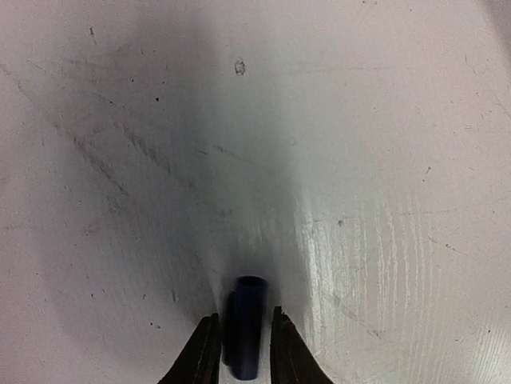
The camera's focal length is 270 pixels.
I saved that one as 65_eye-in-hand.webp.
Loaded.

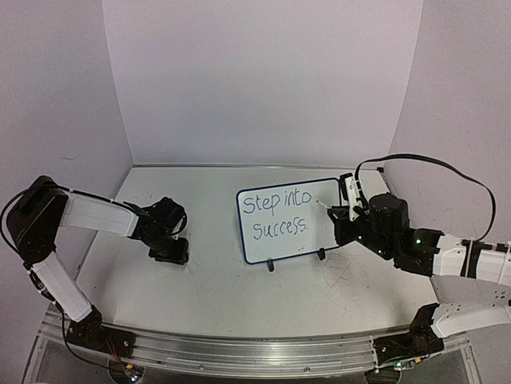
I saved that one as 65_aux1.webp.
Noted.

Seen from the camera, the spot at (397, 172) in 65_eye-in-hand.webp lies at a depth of 9 centimetres.
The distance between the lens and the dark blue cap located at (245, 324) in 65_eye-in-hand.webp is 9 centimetres.
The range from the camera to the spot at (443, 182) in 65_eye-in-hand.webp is 10 centimetres.
